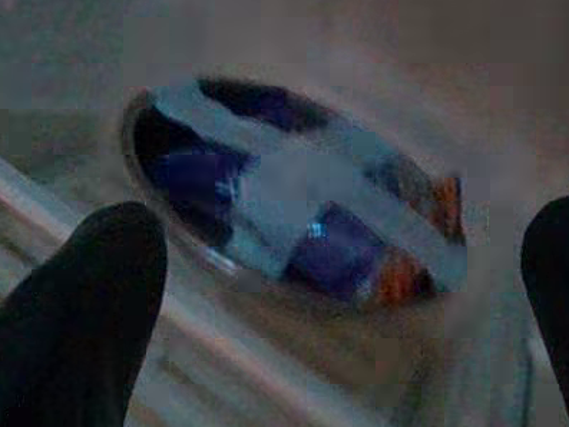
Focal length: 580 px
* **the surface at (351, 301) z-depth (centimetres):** 20
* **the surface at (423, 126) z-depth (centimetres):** 34
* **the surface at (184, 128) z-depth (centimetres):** 24
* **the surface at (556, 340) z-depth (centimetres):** 9
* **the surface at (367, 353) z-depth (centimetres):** 36
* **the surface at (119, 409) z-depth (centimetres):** 8
